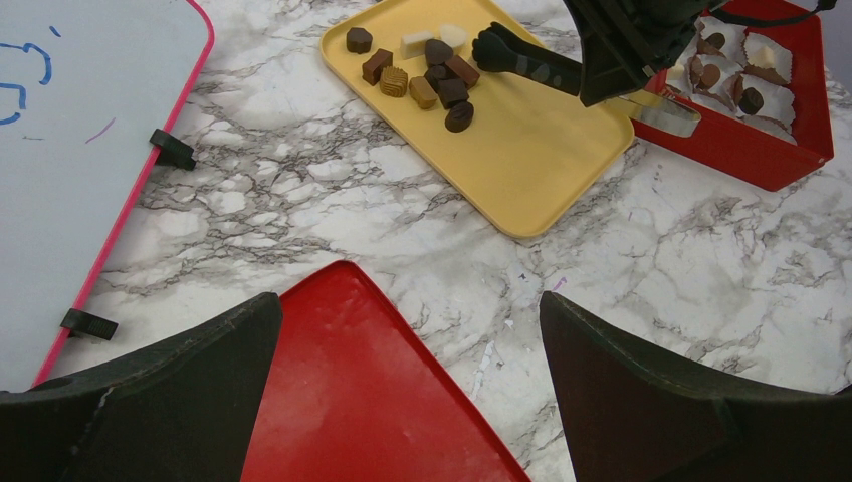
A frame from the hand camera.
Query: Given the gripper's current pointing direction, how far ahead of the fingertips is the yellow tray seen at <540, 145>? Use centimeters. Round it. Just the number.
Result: 30
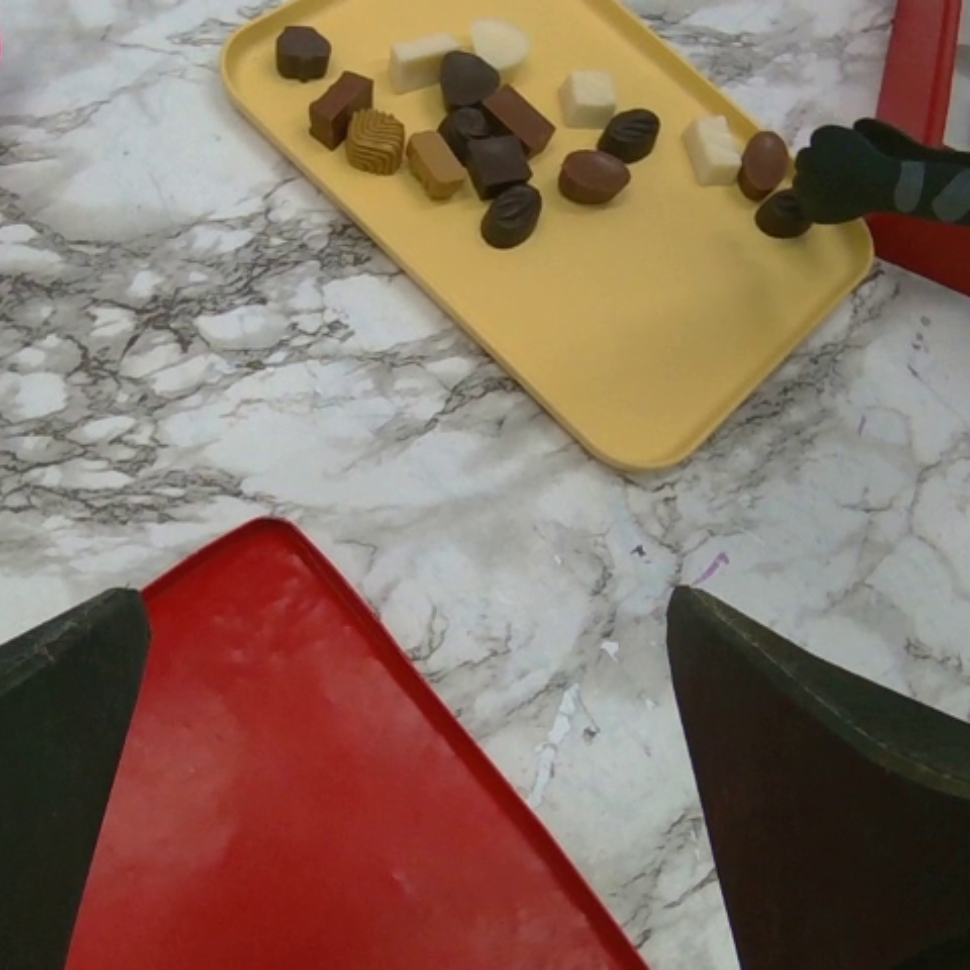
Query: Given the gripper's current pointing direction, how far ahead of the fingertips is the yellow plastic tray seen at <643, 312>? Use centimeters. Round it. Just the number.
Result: 27
